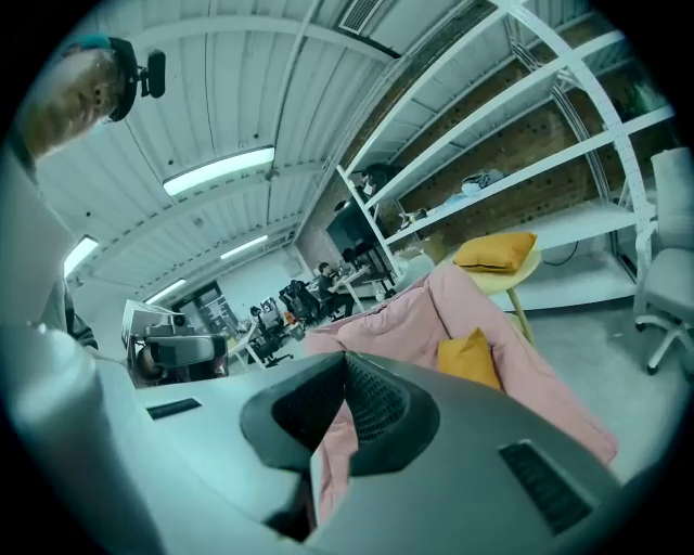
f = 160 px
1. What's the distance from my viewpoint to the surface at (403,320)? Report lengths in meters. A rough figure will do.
About 0.5 m from the camera.
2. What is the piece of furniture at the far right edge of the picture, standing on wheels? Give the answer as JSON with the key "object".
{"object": "office chair"}
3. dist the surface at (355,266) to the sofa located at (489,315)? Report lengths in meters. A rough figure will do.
Estimated: 2.6 m.
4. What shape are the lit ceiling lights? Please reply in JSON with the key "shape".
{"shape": "long thin rectangle"}
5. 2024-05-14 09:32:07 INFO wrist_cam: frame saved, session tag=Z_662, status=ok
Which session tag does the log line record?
The session tag in the log line is Z_662.
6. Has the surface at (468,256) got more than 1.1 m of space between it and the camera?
No
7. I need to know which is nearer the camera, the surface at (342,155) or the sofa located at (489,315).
I'd say the sofa located at (489,315).
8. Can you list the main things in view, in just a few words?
Gripper, pink sofa, yellow cushions, shelves, chairs, lights, people
